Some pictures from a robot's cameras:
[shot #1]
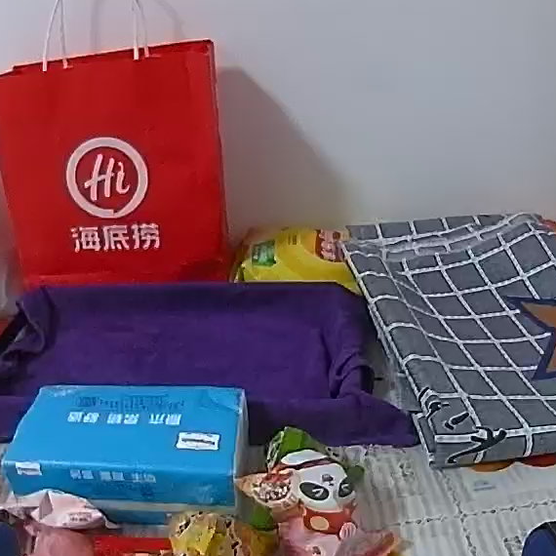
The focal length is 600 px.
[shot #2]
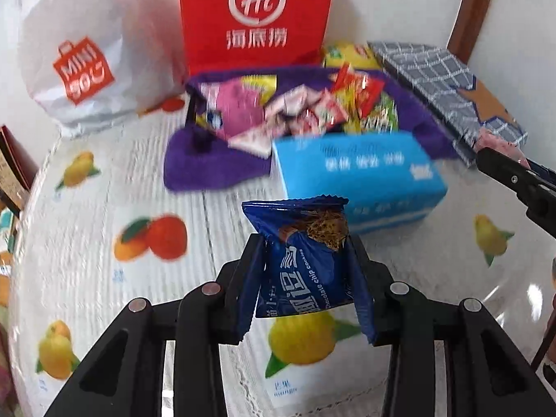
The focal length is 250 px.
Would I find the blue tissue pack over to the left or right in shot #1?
Left.
